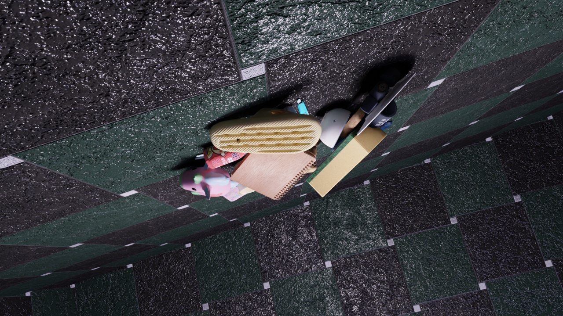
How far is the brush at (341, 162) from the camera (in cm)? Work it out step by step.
Edge pixels: (313, 188), (378, 128)
Real span across the line of sight ≈ 28.0 cm
Span in the image = sqrt((378 - 313)^2 + (188 - 128)^2) = 88 px
Focal length ≈ 400 px
Distance from the camera = focal length * real span / span in the image = 400 * 28.0 / 88 = 127.3 cm
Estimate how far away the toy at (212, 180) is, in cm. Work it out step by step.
Edge pixels: (180, 186), (229, 173)
Real span across the line of sight ≈ 15.0 cm
Span in the image = sqrt((229 - 180)^2 + (186 - 173)^2) = 51 px
Distance from the camera = focal length * real span / span in the image = 400 * 15.0 / 51 = 117.6 cm
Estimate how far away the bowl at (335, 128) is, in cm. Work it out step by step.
Edge pixels: (342, 108), (324, 144)
Real span across the line of sight ≈ 11.2 cm
Span in the image = sqrt((342 - 324)^2 + (144 - 108)^2) = 40 px
Distance from the camera = focal length * real span / span in the image = 400 * 11.2 / 40 = 112.0 cm
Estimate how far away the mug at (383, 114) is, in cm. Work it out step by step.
Edge pixels: (395, 101), (371, 127)
Real span across the line of sight ≈ 10.1 cm
Span in the image = sqrt((395 - 371)^2 + (127 - 101)^2) = 35 px
Distance from the camera = focal length * real span / span in the image = 400 * 10.1 / 35 = 115.4 cm
